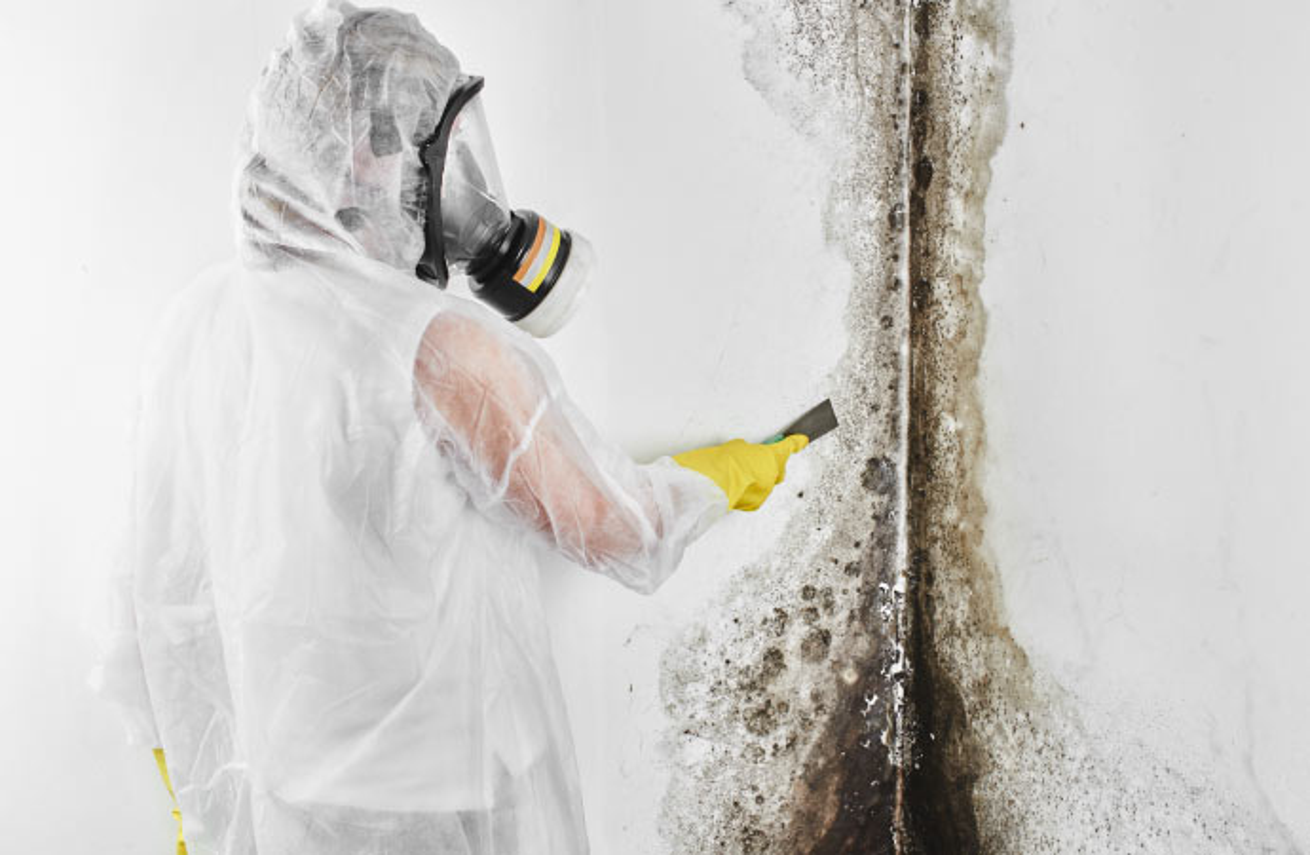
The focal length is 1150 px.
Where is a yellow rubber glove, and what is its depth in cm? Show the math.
Position in the image: (745, 468)
Edge pixels: (680, 464), (807, 443)
Apparent size = √((807 - 680)² + (464 - 443)²) = 129 px
Physical size ≈ 14.1 cm
Distance = focal length × physical size / apparent size = 1150 × 14.1 / 129 = 125.7 cm
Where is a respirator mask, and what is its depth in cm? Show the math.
Position in the image: (494, 230)
Edge pixels: (437, 122), (555, 331)
Apparent size = √((555 - 437)² + (331 - 122)²) = 240 px
Physical size ≈ 21.5 cm
Distance = focal length × physical size / apparent size = 1150 × 21.5 / 240 = 103.0 cm
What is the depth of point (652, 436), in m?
1.378
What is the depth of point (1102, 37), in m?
1.107
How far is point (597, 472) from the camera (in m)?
1.004
